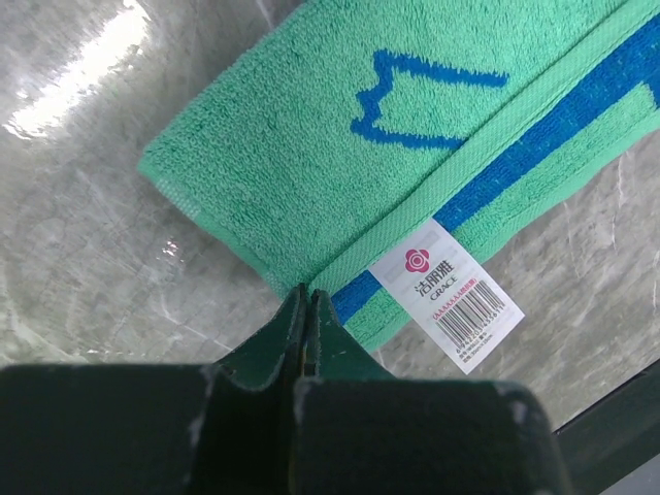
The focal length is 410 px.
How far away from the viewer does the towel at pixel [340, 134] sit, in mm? 133
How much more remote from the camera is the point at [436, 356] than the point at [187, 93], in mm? 87
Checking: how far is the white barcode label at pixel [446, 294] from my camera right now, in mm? 153
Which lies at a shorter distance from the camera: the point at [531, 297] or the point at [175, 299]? point at [175, 299]
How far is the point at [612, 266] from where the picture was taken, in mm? 212
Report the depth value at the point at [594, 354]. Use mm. 248
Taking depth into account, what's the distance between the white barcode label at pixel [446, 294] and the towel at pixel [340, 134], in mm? 71
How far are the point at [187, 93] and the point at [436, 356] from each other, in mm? 166
